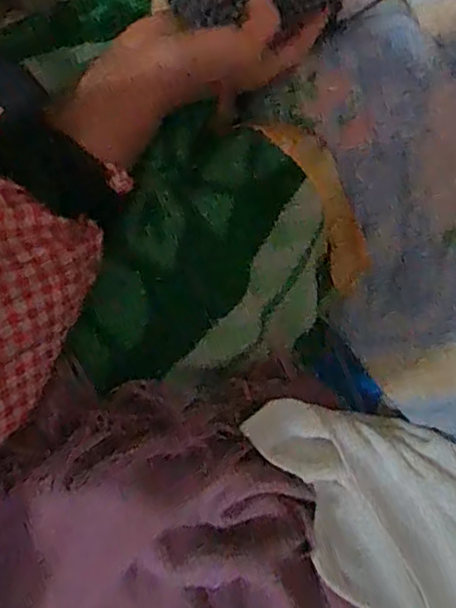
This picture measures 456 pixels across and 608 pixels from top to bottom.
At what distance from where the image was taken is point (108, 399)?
33.4cm

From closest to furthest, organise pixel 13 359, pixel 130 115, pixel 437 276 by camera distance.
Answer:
pixel 13 359 < pixel 130 115 < pixel 437 276

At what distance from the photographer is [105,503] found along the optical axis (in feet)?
1.096

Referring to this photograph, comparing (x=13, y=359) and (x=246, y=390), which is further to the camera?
(x=246, y=390)

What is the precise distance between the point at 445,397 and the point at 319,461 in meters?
0.089

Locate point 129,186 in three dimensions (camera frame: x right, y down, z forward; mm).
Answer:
(-56, -69, 344)

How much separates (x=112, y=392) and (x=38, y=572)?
0.096 m

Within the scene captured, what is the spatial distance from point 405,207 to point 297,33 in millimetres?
134

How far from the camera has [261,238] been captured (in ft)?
1.246

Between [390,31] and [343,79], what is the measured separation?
0.163 ft

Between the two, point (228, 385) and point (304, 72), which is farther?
point (304, 72)

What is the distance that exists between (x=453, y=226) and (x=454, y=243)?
0.039ft

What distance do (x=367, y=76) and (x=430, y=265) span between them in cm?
14.1

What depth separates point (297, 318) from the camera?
0.376 m

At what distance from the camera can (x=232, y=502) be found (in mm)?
343

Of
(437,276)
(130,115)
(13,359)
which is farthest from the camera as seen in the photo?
(437,276)

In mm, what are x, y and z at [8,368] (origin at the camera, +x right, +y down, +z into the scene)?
(-105, 29, 303)

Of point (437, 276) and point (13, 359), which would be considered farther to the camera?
point (437, 276)

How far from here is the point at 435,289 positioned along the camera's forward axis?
0.374 m

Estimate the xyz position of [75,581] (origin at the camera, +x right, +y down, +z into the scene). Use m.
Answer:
(-0.078, 0.142, 0.336)

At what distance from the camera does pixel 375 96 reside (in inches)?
15.66

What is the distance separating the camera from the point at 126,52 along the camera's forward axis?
332mm

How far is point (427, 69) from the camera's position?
15.49 inches
